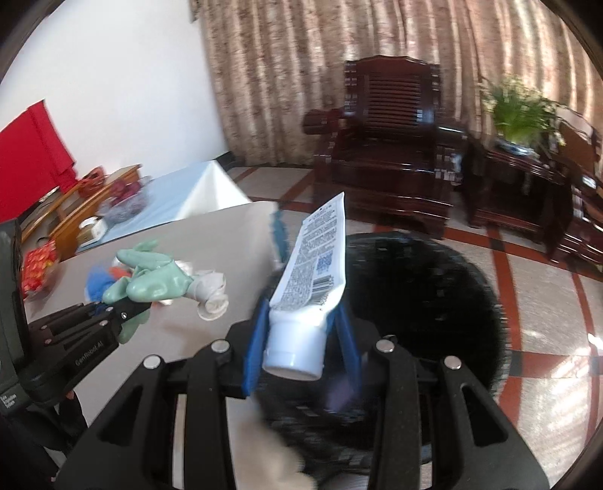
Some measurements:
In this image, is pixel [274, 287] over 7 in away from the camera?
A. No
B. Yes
B
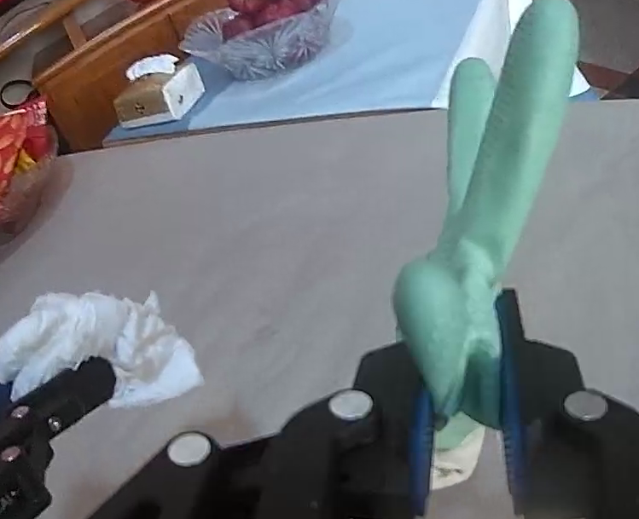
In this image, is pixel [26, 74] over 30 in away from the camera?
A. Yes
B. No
A
